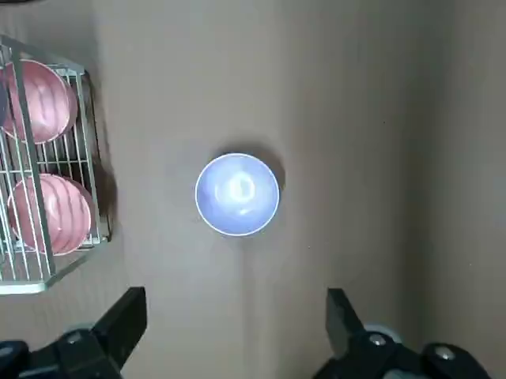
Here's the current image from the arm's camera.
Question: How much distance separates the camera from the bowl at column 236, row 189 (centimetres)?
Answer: 53.5 centimetres.

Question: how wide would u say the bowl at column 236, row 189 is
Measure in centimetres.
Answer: 13.9 centimetres.

